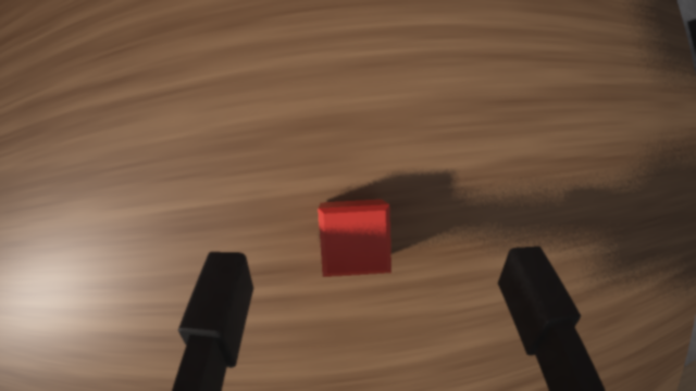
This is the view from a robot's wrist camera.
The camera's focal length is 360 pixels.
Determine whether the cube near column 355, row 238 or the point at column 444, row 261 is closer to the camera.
The cube near column 355, row 238.

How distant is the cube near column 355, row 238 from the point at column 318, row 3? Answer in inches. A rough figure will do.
3 inches.

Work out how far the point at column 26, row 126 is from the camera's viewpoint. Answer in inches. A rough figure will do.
4 inches.

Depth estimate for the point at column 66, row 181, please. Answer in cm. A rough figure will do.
12 centimetres.

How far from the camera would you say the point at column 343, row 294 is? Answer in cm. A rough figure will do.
12 centimetres.

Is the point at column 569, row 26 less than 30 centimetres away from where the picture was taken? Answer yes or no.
Yes.

